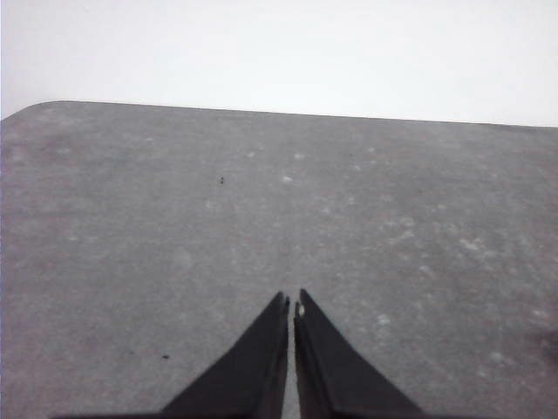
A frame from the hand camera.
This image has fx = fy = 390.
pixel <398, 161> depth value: 56cm
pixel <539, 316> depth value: 31cm
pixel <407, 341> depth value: 28cm
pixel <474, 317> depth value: 30cm
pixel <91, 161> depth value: 50cm
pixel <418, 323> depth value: 29cm
